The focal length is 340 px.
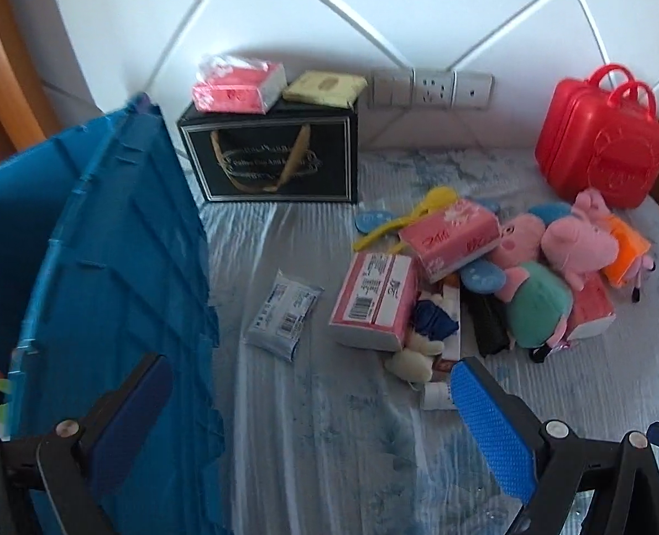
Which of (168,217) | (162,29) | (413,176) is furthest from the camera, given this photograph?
(413,176)

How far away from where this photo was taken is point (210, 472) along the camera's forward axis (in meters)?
0.221

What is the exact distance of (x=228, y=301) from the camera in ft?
1.561

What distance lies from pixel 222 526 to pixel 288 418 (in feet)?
0.568

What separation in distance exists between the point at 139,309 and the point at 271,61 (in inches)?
20.00

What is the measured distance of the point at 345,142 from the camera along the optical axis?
479 mm

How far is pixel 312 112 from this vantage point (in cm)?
44.5

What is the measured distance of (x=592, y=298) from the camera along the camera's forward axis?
1.246 feet

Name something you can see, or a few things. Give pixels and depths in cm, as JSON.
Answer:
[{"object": "green dress", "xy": [538, 306], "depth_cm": 37.3}, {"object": "blue crate", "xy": [115, 273], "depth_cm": 16.7}, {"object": "black gift box", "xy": [273, 160], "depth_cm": 51.0}]

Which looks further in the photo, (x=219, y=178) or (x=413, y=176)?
(x=413, y=176)

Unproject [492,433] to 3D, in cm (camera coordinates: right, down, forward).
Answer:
(4.7, 4.7, 8.1)

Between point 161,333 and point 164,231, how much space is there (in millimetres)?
87

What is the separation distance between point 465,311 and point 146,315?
1.317 feet

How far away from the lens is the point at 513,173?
63.0 centimetres

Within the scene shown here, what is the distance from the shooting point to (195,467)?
0.204 meters

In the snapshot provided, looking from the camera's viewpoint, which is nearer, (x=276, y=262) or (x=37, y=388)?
(x=37, y=388)

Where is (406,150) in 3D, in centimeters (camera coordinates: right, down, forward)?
(16.6, -24.6, 67.7)

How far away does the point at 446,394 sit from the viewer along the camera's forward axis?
356 mm
